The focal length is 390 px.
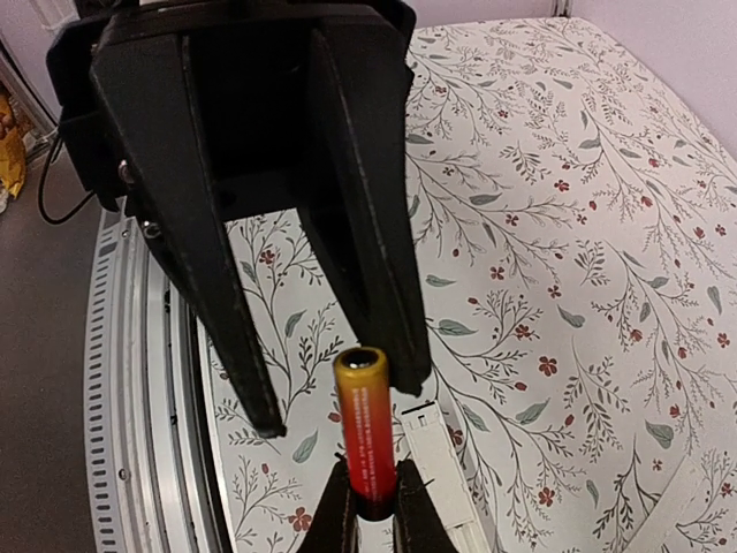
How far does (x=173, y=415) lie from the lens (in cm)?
30.1

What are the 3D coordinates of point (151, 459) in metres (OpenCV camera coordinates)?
(-0.191, 0.162, 0.281)

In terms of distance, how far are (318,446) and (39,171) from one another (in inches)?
27.60

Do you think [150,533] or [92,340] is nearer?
[150,533]

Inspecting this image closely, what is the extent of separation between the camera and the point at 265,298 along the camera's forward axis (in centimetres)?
34.8

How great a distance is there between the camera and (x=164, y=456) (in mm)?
282

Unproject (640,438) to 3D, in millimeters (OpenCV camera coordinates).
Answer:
(219, 133, 246)

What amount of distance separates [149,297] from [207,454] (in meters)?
0.175

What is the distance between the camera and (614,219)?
0.348m

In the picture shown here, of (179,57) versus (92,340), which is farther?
(92,340)

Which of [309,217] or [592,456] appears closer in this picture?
[309,217]

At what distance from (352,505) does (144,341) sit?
0.343 m

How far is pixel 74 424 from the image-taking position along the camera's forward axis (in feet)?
0.978

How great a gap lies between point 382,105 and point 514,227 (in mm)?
312

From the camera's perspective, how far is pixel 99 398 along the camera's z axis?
311mm

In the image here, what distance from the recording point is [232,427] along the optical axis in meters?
0.292

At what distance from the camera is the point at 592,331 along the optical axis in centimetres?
29.7

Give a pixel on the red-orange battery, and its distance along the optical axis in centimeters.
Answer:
[363,427], 7.0 centimeters
